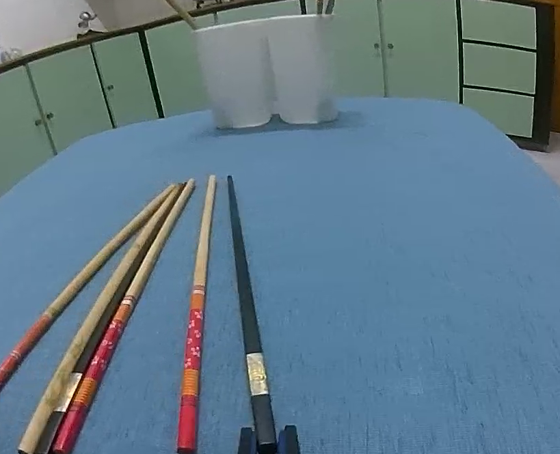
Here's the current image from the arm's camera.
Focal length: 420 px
sensor-to-surface at (223, 151) distance:
15.4in
the surface at (550, 255) range from camera:
7.7in
the surface at (126, 138) camera range:
20.7in
nearer the camera, the surface at (398, 105) or the surface at (374, 124):
the surface at (374, 124)
the surface at (153, 369)/the surface at (189, 9) farther from lens:
the surface at (189, 9)
